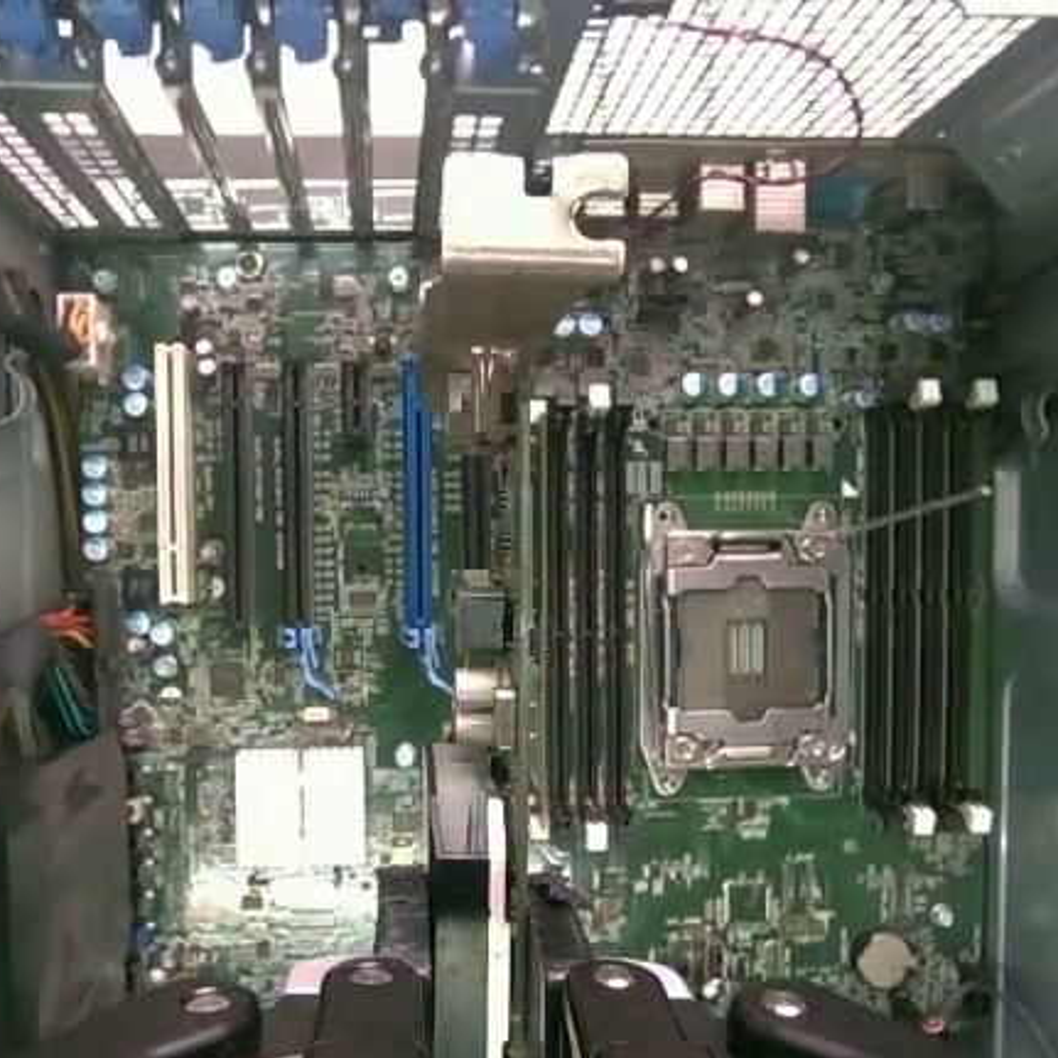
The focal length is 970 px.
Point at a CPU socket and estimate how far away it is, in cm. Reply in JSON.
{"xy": [745, 612], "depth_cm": 34.2}
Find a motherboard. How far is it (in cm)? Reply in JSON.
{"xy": [713, 565], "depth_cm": 33.8}
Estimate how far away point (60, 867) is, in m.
0.255
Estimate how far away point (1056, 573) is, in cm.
31.9
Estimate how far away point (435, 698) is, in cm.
34.0
